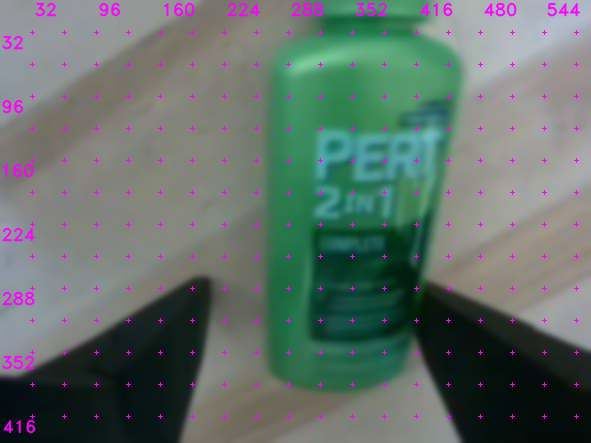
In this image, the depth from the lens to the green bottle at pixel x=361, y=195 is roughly 77 mm.
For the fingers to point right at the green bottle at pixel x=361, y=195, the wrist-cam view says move up.
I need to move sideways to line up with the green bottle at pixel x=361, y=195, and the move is 7 mm right.
